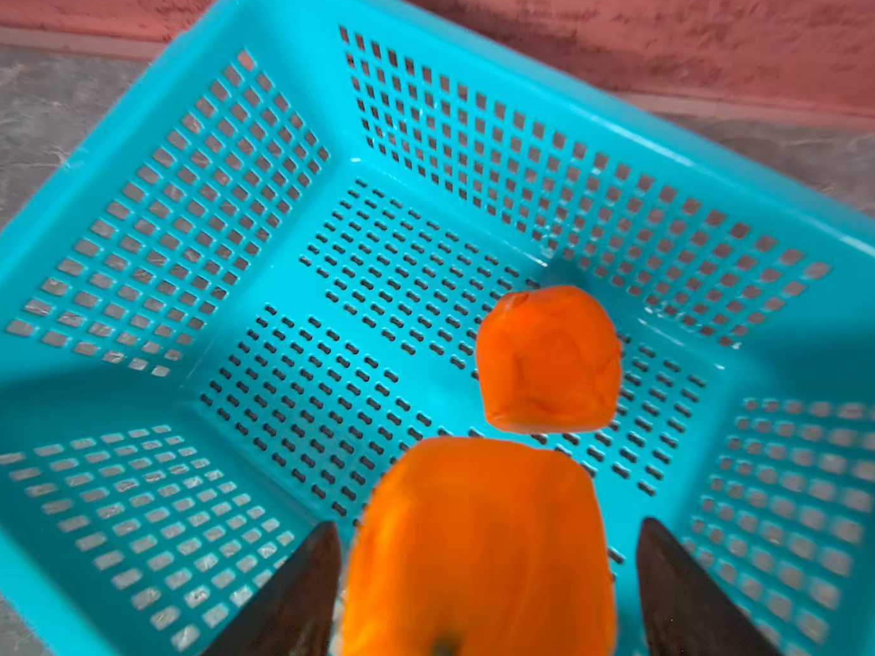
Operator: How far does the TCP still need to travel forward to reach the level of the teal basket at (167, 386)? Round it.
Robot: 15 cm
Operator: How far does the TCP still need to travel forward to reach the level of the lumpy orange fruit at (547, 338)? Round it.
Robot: 10 cm
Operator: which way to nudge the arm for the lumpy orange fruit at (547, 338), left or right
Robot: right
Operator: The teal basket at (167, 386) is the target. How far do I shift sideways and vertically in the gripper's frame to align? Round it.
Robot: 19 cm to the left, then 7 cm down
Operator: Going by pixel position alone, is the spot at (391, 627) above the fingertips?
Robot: no
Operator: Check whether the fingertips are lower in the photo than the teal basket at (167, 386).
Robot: yes
